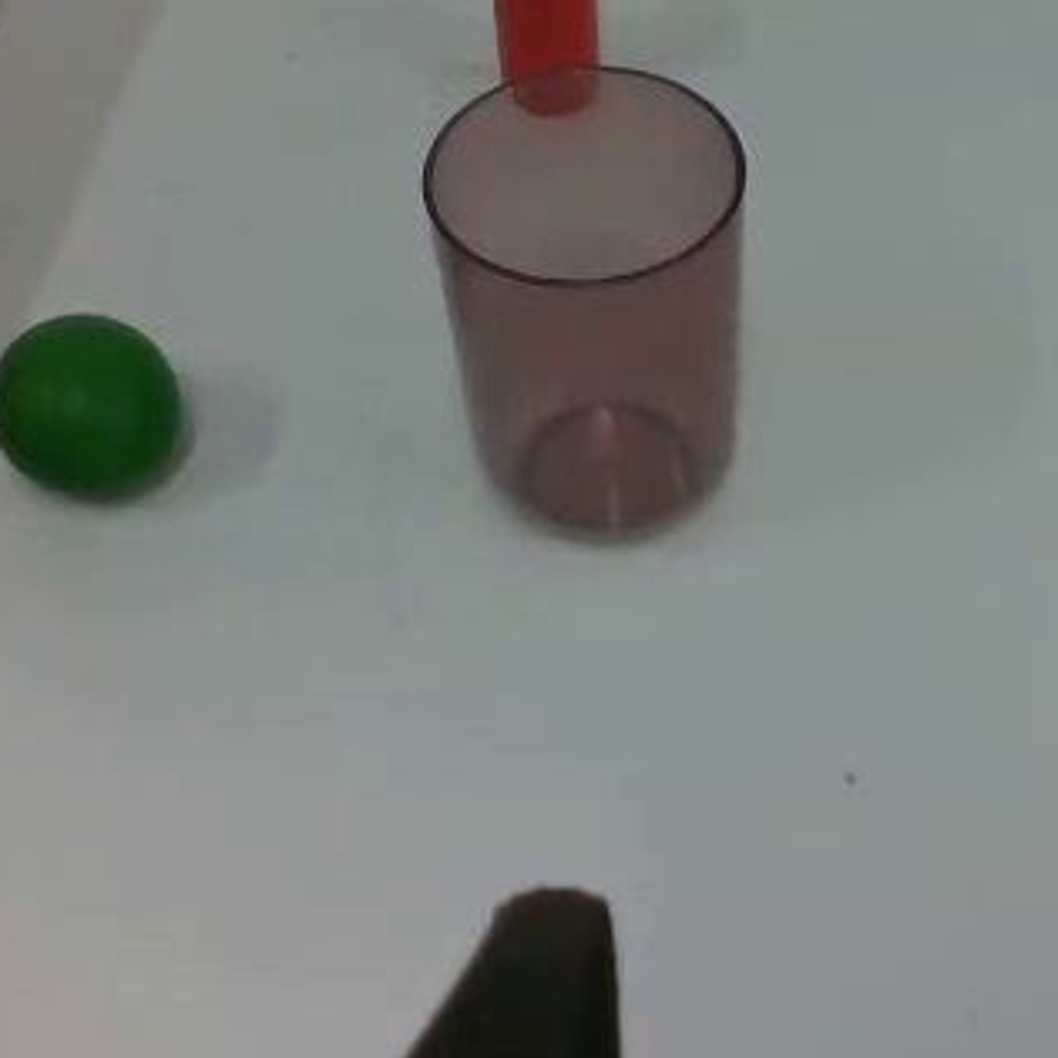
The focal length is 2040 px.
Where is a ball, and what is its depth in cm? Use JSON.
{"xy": [89, 408], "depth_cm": 48.1}
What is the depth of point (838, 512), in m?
0.501
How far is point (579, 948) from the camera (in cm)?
10.7
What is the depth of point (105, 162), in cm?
58.7
